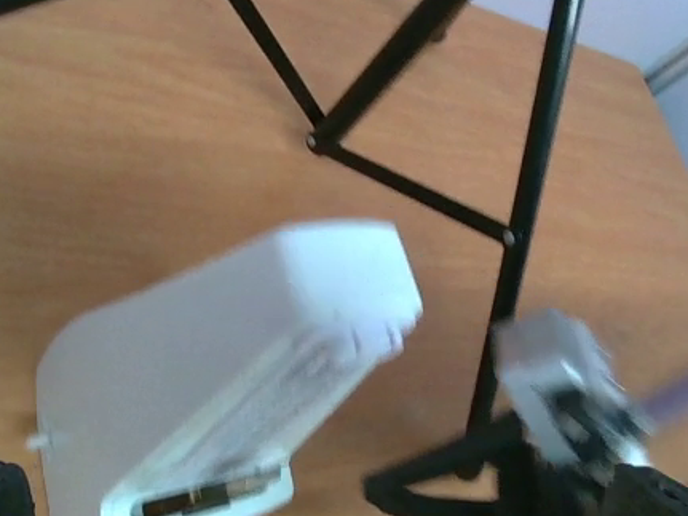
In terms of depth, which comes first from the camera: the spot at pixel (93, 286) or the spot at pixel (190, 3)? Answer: spot at pixel (93, 286)
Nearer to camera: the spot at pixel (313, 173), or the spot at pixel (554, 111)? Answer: spot at pixel (554, 111)
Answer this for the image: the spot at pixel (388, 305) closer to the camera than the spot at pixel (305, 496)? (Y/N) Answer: Y
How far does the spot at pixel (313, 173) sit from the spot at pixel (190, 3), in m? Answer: 0.153
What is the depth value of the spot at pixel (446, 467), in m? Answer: 0.269
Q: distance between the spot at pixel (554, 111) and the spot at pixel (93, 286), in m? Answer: 0.243
